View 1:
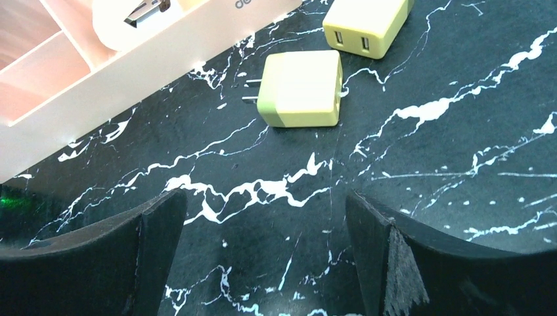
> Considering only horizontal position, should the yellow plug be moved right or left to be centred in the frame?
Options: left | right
left
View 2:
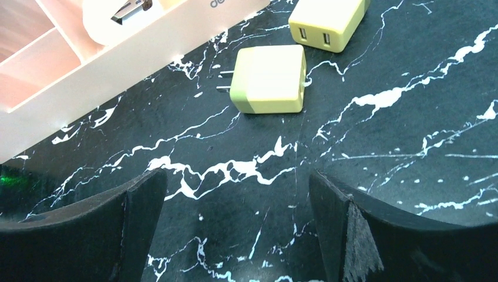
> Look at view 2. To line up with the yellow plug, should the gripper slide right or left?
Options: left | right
right
